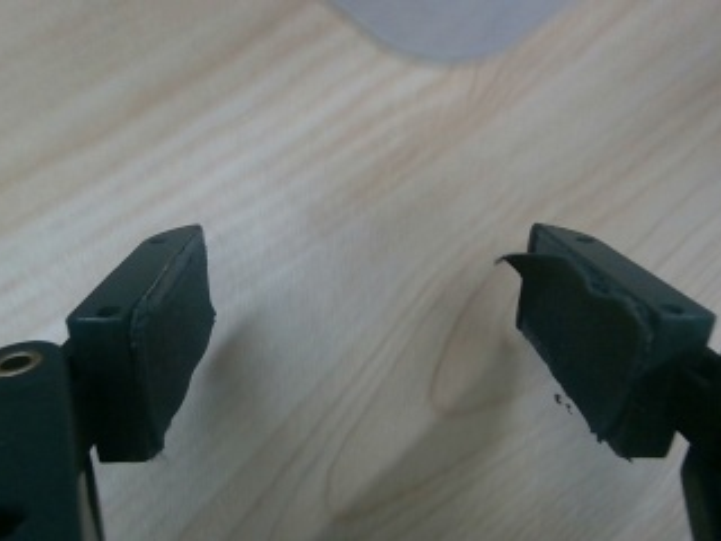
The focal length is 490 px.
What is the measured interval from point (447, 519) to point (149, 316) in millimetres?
70

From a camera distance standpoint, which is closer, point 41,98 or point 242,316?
point 242,316

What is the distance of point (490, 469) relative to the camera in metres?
0.102

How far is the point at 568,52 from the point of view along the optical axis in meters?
0.150

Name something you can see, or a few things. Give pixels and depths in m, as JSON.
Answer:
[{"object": "bin", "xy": [440, 23], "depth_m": 0.152}]

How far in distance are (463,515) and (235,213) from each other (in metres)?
0.087

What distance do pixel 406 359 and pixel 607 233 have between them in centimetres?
6.1

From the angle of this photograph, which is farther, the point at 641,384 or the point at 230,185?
the point at 230,185

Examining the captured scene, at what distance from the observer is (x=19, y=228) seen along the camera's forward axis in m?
0.122

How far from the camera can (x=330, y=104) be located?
139 millimetres

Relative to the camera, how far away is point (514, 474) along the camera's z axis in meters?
0.102

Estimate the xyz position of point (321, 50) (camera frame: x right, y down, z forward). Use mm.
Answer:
(-12, -67, 148)

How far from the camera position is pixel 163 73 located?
5.64 inches

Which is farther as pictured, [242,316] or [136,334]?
[242,316]

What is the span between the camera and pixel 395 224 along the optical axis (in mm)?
125

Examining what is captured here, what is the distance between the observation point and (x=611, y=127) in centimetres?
13.9

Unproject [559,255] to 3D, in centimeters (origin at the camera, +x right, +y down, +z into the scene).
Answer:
(3.5, -0.3, 8.9)

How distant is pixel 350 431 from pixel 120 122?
10.6 centimetres
